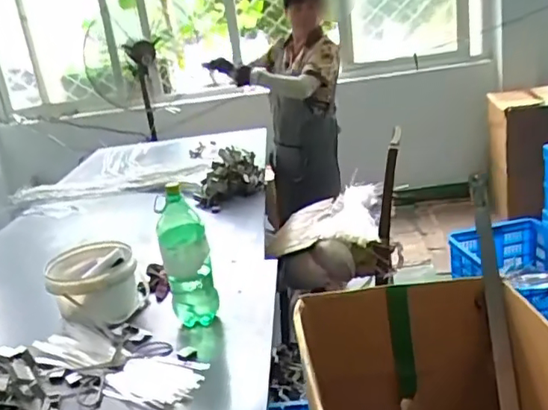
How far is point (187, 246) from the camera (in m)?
1.150
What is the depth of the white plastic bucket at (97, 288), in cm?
134.0
